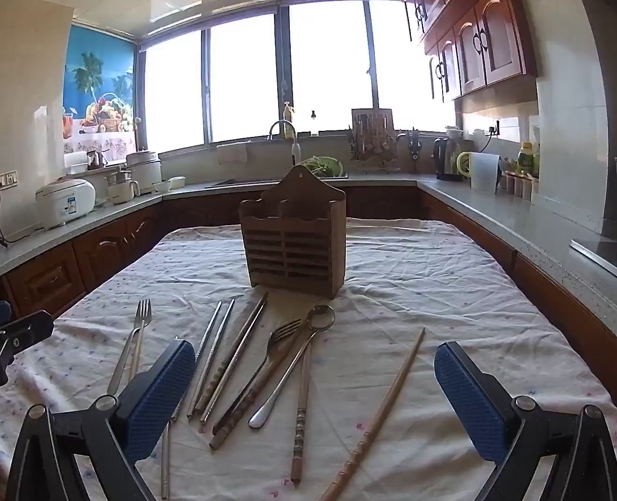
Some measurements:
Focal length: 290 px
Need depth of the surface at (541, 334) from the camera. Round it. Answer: About 26 cm
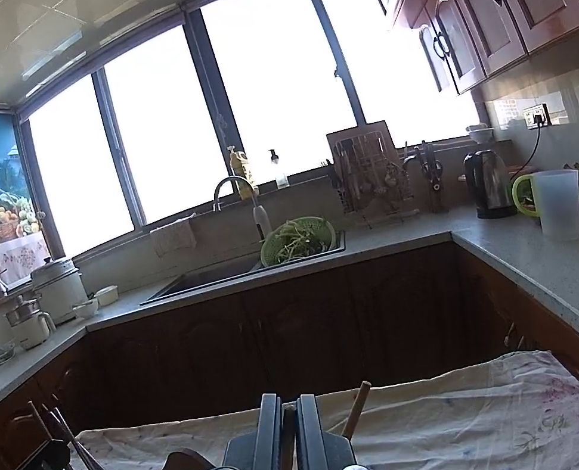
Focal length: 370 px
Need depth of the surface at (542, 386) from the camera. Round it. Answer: About 34 cm
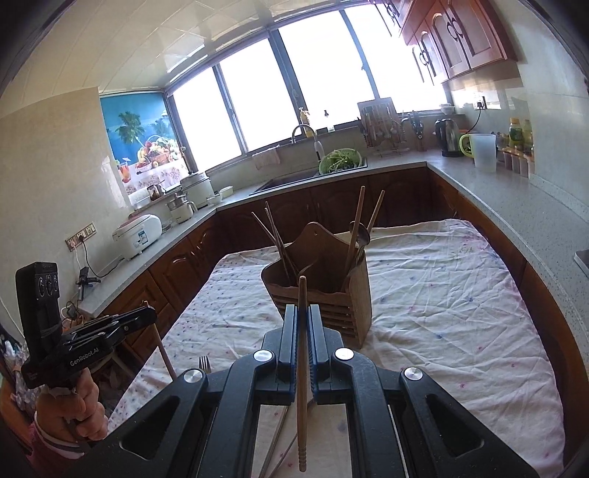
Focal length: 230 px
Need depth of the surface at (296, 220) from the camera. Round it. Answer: About 144 cm
